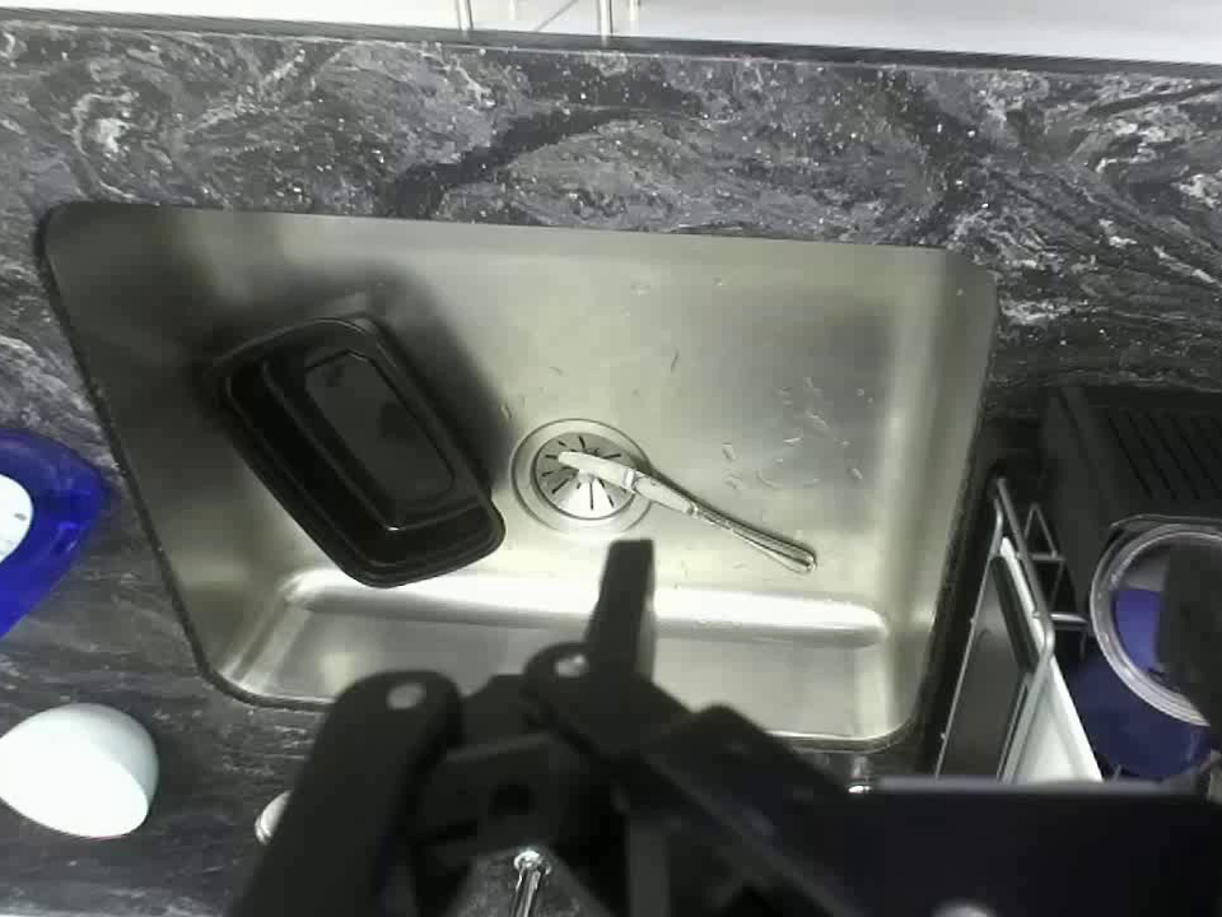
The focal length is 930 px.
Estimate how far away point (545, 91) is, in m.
0.438
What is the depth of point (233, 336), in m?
0.671
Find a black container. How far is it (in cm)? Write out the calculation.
Position in the image: (349, 443)
Endpoints: (271, 334), (441, 572)
Apparent size = √((441 − 271)² + (572 − 334)²) = 292 px
True size ≈ 21.6 cm
Distance = focal length × true size ÷ apparent size = 930 × 21.6 ÷ 292 = 68.8 cm
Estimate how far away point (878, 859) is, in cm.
7.5
